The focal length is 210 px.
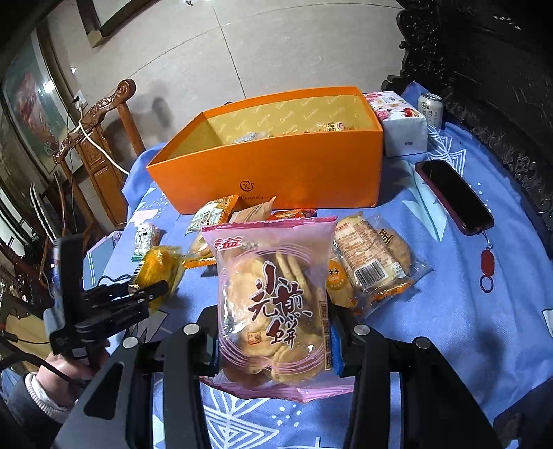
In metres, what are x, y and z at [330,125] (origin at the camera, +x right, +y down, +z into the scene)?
(0.098, -0.202, 0.350)

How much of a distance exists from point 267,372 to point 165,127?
2.580ft

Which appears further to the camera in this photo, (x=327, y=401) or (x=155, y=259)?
(x=155, y=259)

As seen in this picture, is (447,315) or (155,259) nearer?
(447,315)

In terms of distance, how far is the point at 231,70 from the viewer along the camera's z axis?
1.488ft

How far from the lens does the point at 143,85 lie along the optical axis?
46.3 centimetres

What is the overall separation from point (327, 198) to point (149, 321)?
0.30 m

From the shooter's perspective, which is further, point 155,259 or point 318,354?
point 155,259

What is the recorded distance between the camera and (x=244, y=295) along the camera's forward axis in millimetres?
84

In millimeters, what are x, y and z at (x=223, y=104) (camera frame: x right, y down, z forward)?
(-165, -393, 540)

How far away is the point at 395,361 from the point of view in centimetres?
6.0

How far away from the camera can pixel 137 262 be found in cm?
32.0

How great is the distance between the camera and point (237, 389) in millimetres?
71

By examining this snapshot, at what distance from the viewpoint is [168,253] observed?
26.9 centimetres

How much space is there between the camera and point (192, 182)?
286 millimetres

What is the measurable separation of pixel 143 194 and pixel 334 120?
0.55 metres

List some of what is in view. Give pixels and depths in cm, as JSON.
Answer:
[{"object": "tissue pack", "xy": [397, 121], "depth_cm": 27.1}, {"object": "open orange box", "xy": [277, 169], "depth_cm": 24.7}, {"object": "can", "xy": [430, 109], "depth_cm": 31.5}, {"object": "yellow packet", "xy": [161, 264], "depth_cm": 25.5}, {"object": "phone", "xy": [453, 197], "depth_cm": 23.6}]

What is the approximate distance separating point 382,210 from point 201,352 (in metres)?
0.27
